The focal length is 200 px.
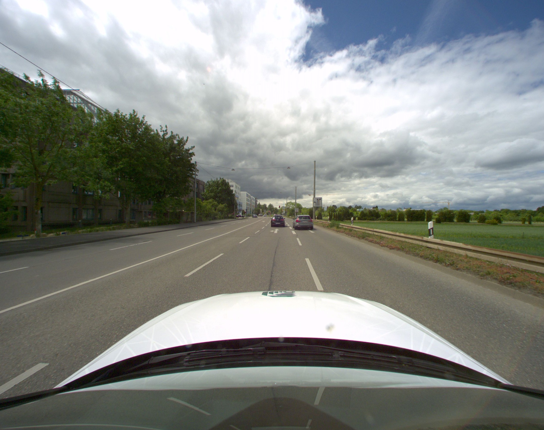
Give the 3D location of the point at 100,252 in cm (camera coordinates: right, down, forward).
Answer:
(-750, 162, 869)

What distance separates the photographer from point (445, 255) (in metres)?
5.77

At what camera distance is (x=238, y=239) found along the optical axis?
1260 centimetres

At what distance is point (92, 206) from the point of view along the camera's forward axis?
30.1 m

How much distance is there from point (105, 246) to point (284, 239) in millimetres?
9366

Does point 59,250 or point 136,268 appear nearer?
point 136,268

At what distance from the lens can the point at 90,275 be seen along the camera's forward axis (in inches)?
205

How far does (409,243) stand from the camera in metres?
7.63

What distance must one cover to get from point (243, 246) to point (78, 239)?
10.4 m

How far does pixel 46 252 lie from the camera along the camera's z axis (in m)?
8.85

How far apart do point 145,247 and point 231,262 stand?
5.69 metres

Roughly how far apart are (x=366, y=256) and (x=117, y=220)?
4086 cm

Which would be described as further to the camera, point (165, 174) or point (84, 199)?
point (84, 199)

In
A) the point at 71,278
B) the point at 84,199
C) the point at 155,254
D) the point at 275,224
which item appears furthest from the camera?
the point at 84,199

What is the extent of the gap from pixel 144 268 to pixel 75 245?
8.46 m

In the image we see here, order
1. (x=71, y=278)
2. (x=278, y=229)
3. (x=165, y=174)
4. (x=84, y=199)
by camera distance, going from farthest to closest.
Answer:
(x=84, y=199)
(x=165, y=174)
(x=278, y=229)
(x=71, y=278)

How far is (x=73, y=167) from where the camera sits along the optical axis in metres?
13.2

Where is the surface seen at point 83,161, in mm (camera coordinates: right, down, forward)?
(-12554, -3391, 13310)

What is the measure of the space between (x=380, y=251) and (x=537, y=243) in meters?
26.7

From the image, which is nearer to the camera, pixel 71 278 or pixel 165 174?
pixel 71 278

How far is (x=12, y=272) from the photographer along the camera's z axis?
5666 mm

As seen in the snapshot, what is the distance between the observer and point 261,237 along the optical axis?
13871 millimetres

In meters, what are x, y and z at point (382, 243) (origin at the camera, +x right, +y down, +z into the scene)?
(4.60, 1.28, 8.80)
